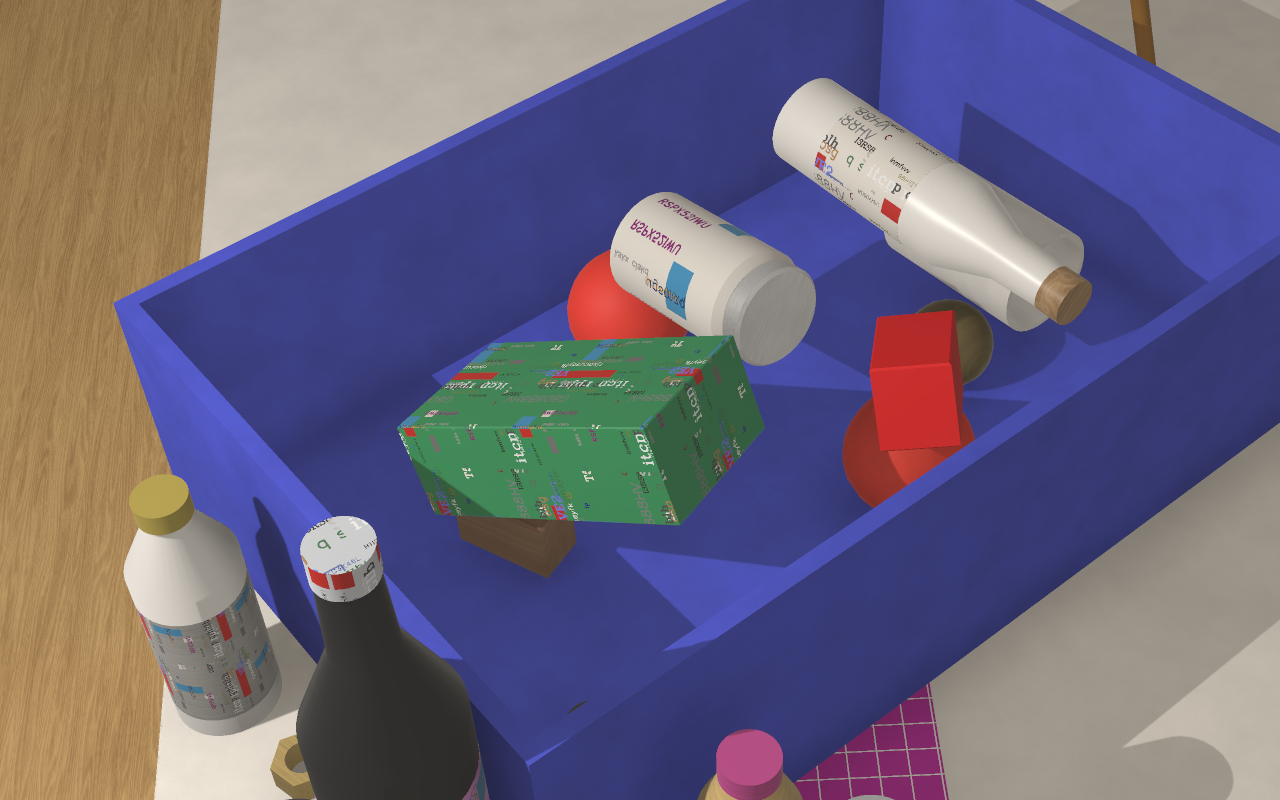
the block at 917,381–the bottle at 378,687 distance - 37.1cm.
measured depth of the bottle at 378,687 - 74.1cm.
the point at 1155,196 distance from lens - 116.2cm.
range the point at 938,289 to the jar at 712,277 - 25.6cm.
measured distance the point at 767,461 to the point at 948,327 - 17.4cm.
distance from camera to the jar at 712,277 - 103.7cm.
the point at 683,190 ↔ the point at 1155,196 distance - 31.8cm.
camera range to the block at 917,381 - 97.5cm.
